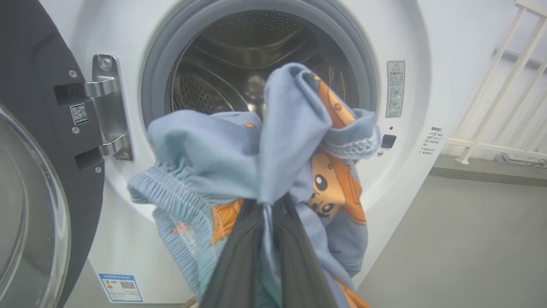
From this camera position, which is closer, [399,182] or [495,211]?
[399,182]

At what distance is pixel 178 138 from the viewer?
84 millimetres

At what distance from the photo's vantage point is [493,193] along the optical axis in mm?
1292

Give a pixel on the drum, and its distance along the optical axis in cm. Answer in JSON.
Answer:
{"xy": [239, 55], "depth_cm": 56.8}

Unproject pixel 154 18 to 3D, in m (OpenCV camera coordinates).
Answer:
(-0.137, -0.167, 0.230)

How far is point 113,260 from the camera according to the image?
380 millimetres

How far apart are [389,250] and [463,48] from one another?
70.6 cm

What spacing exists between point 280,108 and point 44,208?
19.5 cm

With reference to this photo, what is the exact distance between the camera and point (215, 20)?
0.779ft

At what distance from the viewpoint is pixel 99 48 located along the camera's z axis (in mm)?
234

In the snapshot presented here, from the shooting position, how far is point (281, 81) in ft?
0.267

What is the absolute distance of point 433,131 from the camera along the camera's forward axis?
325 millimetres

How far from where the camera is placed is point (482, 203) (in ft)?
3.810

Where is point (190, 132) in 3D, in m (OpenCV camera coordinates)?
(-0.033, -0.013, 0.082)

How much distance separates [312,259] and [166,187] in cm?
6.8

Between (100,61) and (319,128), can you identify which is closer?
(319,128)

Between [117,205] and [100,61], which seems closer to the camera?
[100,61]

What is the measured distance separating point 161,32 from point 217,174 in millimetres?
244

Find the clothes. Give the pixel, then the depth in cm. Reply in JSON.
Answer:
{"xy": [222, 158], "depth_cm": 8.1}
